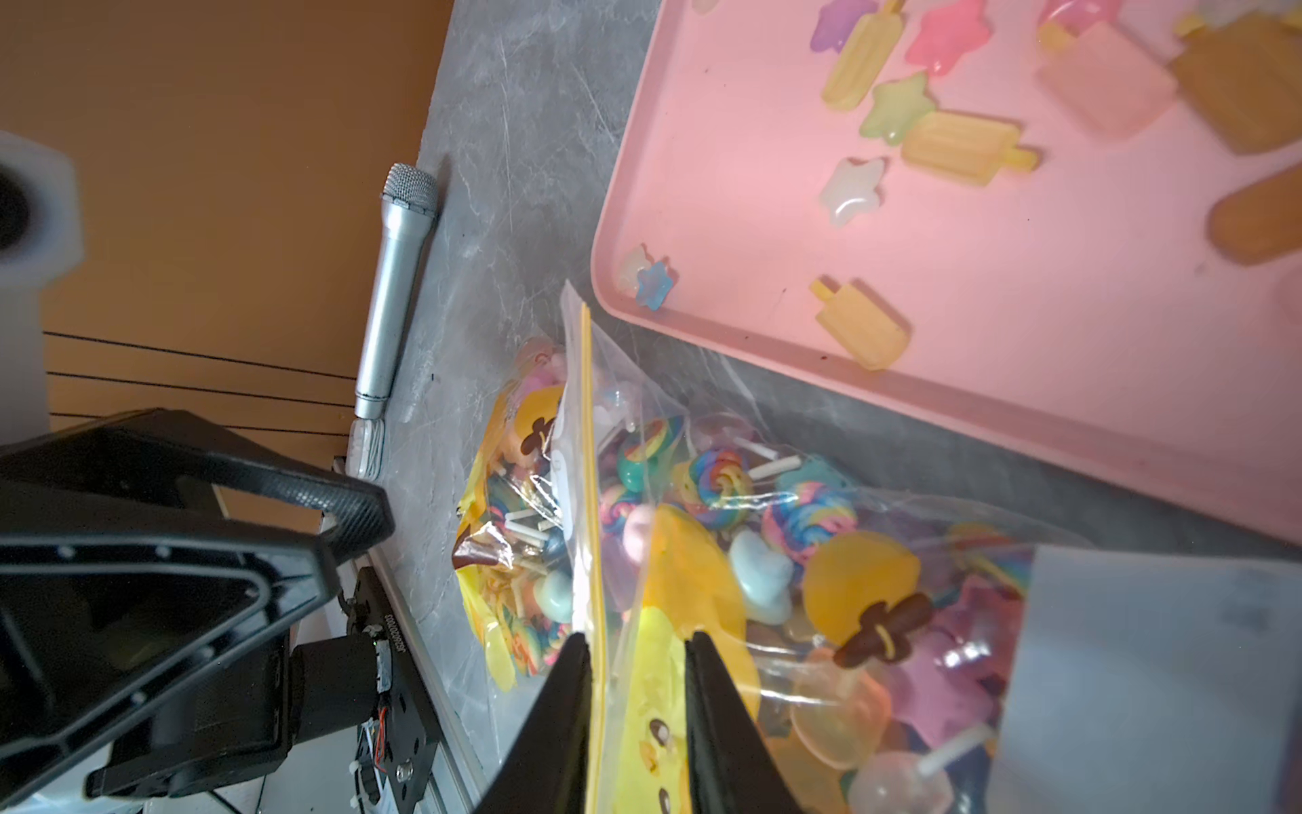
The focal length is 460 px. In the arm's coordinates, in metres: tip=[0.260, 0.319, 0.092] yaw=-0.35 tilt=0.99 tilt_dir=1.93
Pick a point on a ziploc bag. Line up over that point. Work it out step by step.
Ziploc bag: at (852, 591)
Where the gripper would land: (744, 624)
Error right in the picture: about 0.027 m
Error up in the picture: about 0.011 m
Picture right, in the arm's axes = (cos(yaw), sin(yaw)) = (cos(-0.35), sin(-0.35)) = (0.939, -0.343)
Picture up, in the arm's axes = (-sin(yaw), cos(yaw)) = (0.343, 0.939)
Move = error right * picture right + error up * picture up = 0.027 * (0.939, -0.343) + 0.011 * (0.343, 0.939) = (0.029, 0.001) m
Goal = tip + move = (0.260, 0.319) + (0.029, 0.001) = (0.289, 0.320) m
Distance to move = sqrt(0.029^2 + 0.001^2) = 0.029 m
Lined up before moving (within 0.02 m)? 0.029 >= 0.02, so no
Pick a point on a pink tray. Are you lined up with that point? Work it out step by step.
Pink tray: at (1100, 349)
Where the gripper would land: (744, 624)
Error right in the picture: about 0.078 m
Error up in the picture: about 0.064 m
Picture right, in the arm's axes = (cos(yaw), sin(yaw)) = (cos(-0.35), sin(-0.35)) = (0.939, -0.343)
Picture up, in the arm's axes = (-sin(yaw), cos(yaw)) = (0.343, 0.939)
Move = error right * picture right + error up * picture up = 0.078 * (0.939, -0.343) + 0.064 * (0.343, 0.939) = (0.095, 0.033) m
Goal = tip + move = (0.260, 0.319) + (0.095, 0.033) = (0.355, 0.352) m
Distance to move = sqrt(0.095^2 + 0.033^2) = 0.101 m
Lined up (within 0.02 m)? 0.101 >= 0.02, so no
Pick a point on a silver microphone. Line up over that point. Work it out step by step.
Silver microphone: at (409, 199)
Where the gripper would land: (744, 624)
Error right in the picture: about -0.331 m
Error up in the picture: about 0.282 m
Picture right, in the arm's axes = (cos(yaw), sin(yaw)) = (cos(-0.35), sin(-0.35)) = (0.939, -0.343)
Picture up, in the arm's axes = (-sin(yaw), cos(yaw)) = (0.343, 0.939)
Move = error right * picture right + error up * picture up = -0.331 * (0.939, -0.343) + 0.282 * (0.343, 0.939) = (-0.214, 0.378) m
Goal = tip + move = (0.260, 0.319) + (-0.214, 0.378) = (0.046, 0.697) m
Distance to move = sqrt((-0.214)^2 + 0.378^2) = 0.434 m
Lined up before moving (within 0.02 m)? 0.434 >= 0.02, so no
